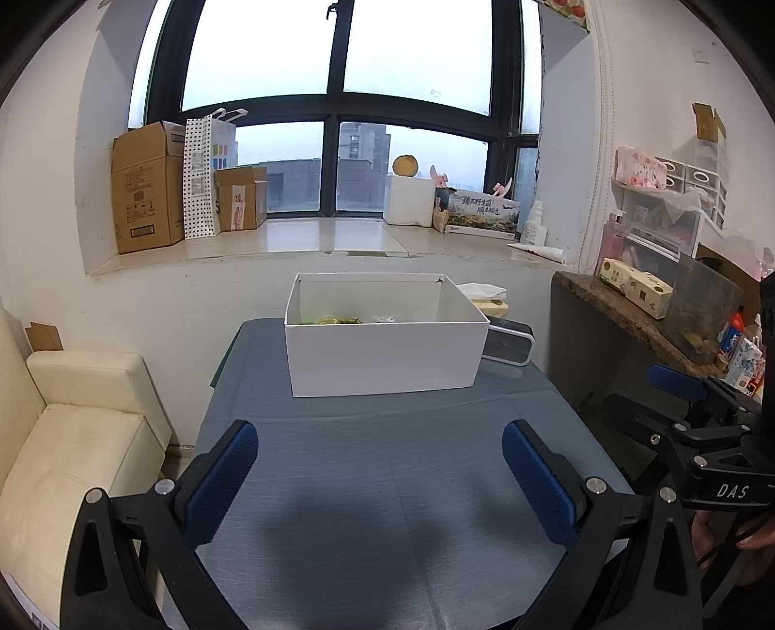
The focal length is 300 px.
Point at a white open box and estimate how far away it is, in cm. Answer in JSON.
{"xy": [382, 356], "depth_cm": 40.2}
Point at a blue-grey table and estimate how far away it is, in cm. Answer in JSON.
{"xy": [387, 484], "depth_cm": 30.6}
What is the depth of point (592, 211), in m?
0.68
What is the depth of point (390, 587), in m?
0.20
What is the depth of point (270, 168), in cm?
98.5
